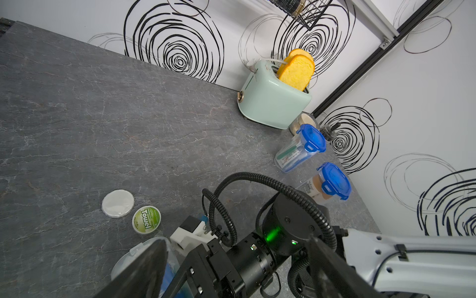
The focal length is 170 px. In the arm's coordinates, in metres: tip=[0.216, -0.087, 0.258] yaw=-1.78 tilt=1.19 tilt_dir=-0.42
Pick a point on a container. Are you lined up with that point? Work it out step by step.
Container: at (306, 144)
Where the gripper would land if lowered straight down: (163, 276)
Offset right in the picture: about 0.278 m
Offset up in the picture: about 0.276 m
Picture right, in the arm's axes = (cos(yaw), sin(yaw)) = (cos(-1.78), sin(-1.78)) = (-0.208, -0.978)
Picture up, in the arm's axes = (-sin(yaw), cos(yaw)) = (0.978, -0.208)
Move = offset right * picture right + offset up * picture up = 0.278 * (-0.208, -0.978) + 0.276 * (0.978, -0.208) = (0.212, -0.329) m
Goal = tip + move = (0.216, -0.087) + (0.212, -0.329) = (0.428, -0.416) m
Distance to move = sqrt(0.212^2 + (-0.329)^2) = 0.391 m
Lined up (within 0.02 m)? 0.391 >= 0.02, so no
